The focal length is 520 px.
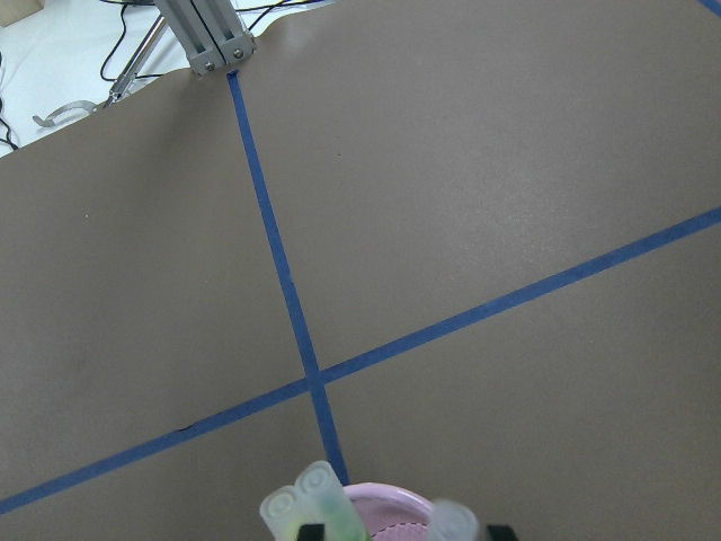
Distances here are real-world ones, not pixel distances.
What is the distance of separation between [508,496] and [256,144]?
0.359 metres

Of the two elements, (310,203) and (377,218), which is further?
(310,203)

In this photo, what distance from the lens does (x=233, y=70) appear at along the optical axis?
0.547m

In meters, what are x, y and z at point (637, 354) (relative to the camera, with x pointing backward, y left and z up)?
(-0.302, -0.161, -0.050)

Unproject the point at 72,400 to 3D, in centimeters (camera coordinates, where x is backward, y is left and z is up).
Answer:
(-39.5, 21.9, -10.0)

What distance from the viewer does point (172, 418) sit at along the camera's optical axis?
0.363 meters

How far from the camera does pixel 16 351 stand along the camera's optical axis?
436 millimetres

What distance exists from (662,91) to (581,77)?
0.061 m

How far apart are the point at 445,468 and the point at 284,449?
0.102 meters

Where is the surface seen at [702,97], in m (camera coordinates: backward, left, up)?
(-0.377, -0.249, 0.125)

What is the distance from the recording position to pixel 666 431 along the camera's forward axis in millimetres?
278

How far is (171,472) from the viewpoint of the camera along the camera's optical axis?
343 millimetres

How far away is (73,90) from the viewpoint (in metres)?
0.826

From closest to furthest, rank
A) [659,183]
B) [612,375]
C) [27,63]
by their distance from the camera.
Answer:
[612,375] → [659,183] → [27,63]

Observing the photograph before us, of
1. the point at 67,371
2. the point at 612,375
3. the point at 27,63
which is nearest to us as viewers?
the point at 612,375

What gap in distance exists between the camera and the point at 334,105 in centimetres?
48.2

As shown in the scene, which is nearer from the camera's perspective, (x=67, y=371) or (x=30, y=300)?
(x=67, y=371)

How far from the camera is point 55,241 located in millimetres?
492

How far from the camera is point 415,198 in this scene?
402mm

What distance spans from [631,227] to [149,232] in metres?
0.386

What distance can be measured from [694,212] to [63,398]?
46.8 centimetres

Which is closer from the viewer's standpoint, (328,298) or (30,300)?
(328,298)

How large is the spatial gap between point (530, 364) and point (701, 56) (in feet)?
0.926
